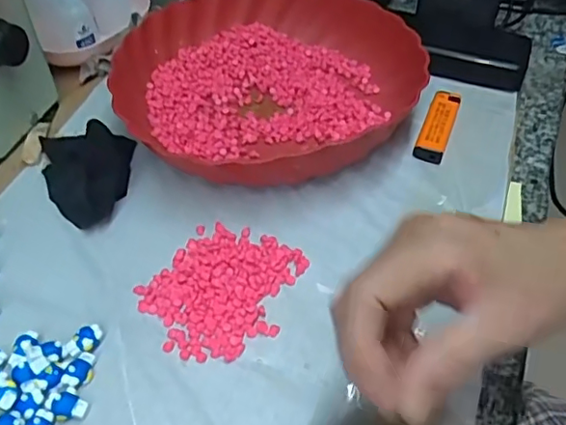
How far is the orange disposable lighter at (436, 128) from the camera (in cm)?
46.1
